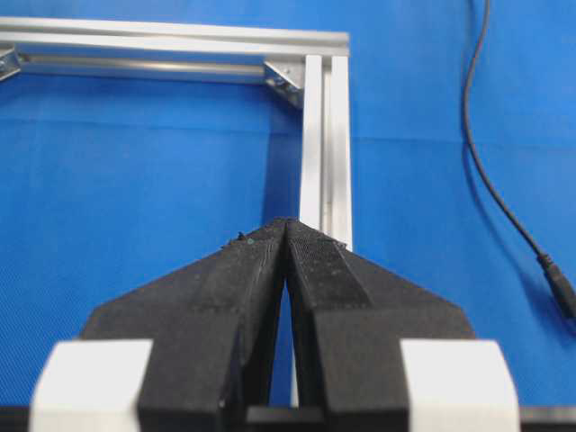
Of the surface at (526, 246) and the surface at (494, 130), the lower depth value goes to the surface at (526, 246).
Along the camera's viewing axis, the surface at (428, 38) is 48 centimeters out.
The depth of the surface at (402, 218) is 36 centimeters.
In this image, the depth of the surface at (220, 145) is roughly 40 centimeters.
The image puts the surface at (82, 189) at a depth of 37 centimeters.
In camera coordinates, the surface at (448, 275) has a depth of 34 centimeters.
